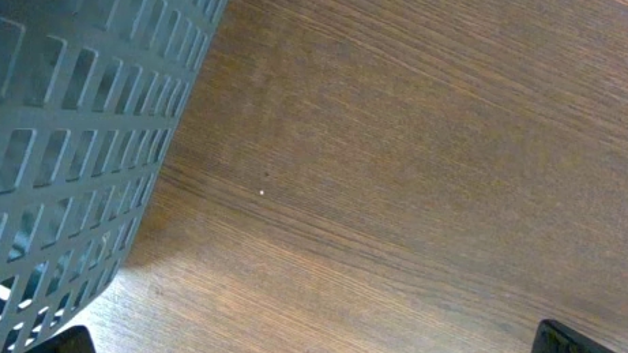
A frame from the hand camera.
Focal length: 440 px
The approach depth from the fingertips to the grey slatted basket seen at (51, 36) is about 9.1 cm.
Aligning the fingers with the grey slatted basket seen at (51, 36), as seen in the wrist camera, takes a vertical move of 5.4 cm up.
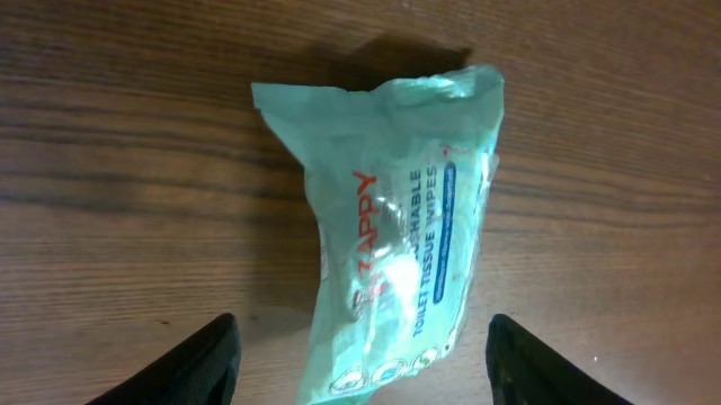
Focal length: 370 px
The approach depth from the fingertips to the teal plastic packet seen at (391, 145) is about 2.5 cm.
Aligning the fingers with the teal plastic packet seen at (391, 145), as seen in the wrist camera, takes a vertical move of 4.3 cm up.
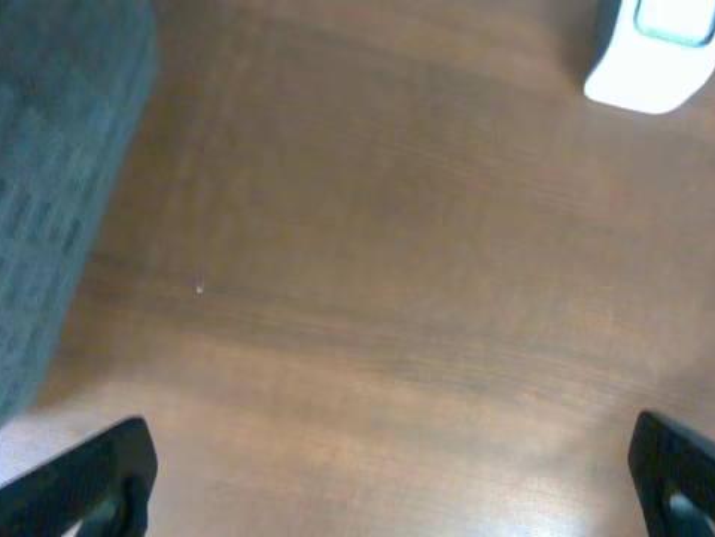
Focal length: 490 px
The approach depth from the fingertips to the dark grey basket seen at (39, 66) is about 17.8 cm.
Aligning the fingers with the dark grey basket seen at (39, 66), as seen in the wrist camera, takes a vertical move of 5.9 cm up.
